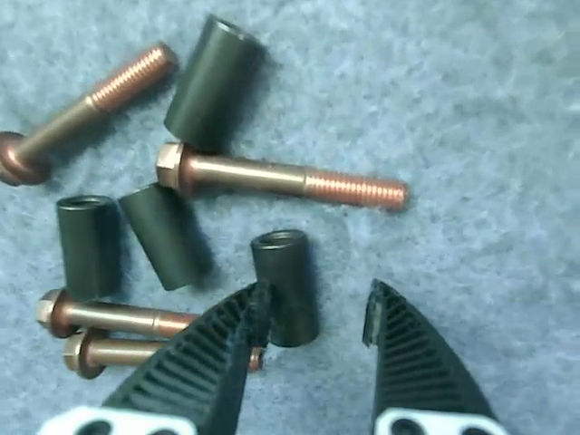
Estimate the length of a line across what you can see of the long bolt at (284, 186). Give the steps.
True span ~ 7.4 cm
Opposite edges: (157, 165), (404, 206)
Span in pixels = sqrt((404 - 157)**2 + (206 - 165)**2) = 250 px
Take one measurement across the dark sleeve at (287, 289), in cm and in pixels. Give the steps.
True span ~ 3.7 cm
Opposite edges: (277, 230), (298, 345)
Span in pixels = sqrt((298 - 277)**2 + (345 - 230)**2) = 117 px
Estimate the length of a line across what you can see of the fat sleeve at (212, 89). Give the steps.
True span ~ 3.4 cm
Opposite edges: (189, 143), (240, 29)
Span in pixels = sqrt((240 - 189)**2 + (143 - 29)**2) = 125 px
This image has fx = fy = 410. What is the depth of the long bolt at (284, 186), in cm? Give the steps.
Depth = focal length * true span / span in pixels = 410 * 7.4 / 250 = 12.1 cm
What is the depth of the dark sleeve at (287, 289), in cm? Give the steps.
Depth = focal length * true span / span in pixels = 410 * 3.7 / 117 = 13.0 cm
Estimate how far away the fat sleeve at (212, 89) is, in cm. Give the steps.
Depth = focal length * true span / span in pixels = 410 * 3.4 / 125 = 11.2 cm
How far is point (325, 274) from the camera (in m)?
0.135
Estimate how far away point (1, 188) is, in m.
0.158
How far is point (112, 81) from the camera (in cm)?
12.6
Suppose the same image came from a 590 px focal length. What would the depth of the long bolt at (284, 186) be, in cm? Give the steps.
Depth = focal length * true span / span in pixels = 590 * 7.4 / 250 = 17.5 cm
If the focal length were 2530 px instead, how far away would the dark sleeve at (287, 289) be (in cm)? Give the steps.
Depth = focal length * true span / span in pixels = 2530 * 3.7 / 117 = 80.0 cm
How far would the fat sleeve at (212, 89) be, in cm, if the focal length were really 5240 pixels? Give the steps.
Depth = focal length * true span / span in pixels = 5240 * 3.4 / 125 = 142.5 cm
